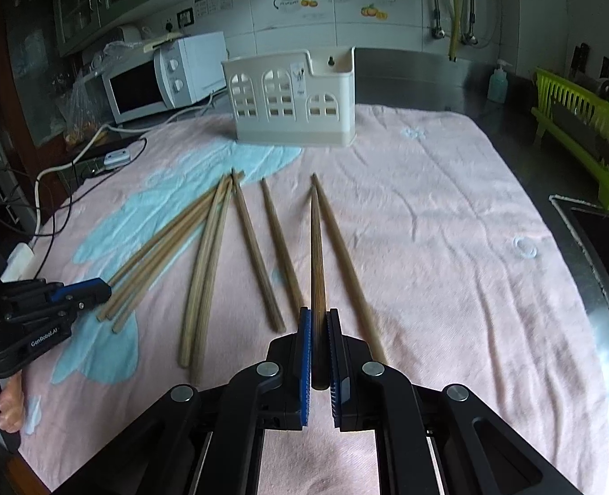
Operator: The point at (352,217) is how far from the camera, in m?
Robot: 0.258 m
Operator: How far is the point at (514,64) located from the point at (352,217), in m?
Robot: 0.978 m
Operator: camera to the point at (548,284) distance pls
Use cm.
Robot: 17.0 cm
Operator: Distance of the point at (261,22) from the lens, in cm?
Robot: 82.2 cm
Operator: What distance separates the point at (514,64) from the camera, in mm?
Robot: 585 mm
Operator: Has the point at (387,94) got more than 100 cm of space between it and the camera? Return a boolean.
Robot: false
